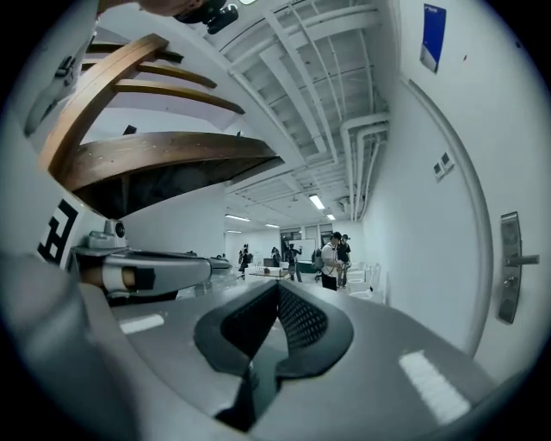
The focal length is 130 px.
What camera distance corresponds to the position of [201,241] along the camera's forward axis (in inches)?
67.28

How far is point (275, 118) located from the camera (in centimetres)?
109.0

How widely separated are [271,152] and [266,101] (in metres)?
0.569

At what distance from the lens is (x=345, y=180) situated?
2601 millimetres

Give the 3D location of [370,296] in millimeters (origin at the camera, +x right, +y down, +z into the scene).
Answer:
(1625, 1400, 1783)

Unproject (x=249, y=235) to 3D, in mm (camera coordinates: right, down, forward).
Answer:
(-1042, 664, 4581)

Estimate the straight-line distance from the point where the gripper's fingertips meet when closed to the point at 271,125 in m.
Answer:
1.432

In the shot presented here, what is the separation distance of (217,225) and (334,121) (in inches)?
88.11

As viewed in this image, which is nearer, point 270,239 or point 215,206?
point 215,206

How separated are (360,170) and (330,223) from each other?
2.640 m

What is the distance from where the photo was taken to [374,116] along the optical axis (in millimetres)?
842

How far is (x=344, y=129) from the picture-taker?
1.027 metres

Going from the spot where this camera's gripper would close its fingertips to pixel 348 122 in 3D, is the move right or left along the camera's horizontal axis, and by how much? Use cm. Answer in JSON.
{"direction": "right", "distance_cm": 65.8}

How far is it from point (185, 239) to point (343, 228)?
160.49 inches

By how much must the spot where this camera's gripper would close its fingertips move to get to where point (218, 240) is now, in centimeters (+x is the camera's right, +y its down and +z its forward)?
(-97.4, 33.3, 188.9)

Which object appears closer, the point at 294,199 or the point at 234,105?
the point at 234,105

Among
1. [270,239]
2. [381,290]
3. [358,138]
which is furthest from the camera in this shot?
[270,239]

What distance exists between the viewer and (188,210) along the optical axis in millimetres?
1584

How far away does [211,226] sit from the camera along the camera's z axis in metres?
1.919

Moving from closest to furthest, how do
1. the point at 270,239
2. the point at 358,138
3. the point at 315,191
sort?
1. the point at 358,138
2. the point at 315,191
3. the point at 270,239

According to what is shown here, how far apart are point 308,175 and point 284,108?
60.04 inches

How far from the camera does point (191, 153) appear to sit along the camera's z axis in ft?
2.015

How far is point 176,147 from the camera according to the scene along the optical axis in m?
0.539

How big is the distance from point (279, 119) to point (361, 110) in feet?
2.950

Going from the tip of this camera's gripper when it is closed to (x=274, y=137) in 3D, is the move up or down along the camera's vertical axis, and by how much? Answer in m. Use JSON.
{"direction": "up", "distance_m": 0.940}

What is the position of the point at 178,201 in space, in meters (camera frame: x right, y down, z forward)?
(-1.310, -0.212, 1.459)

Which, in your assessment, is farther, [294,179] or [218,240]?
[294,179]
